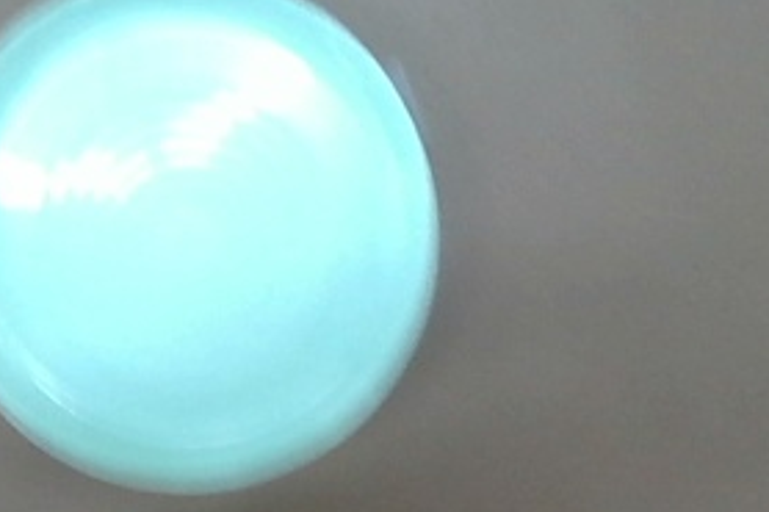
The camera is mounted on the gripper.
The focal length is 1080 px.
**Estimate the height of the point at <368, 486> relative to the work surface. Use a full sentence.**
The point at <368, 486> is 0.0 cm above the work surface.

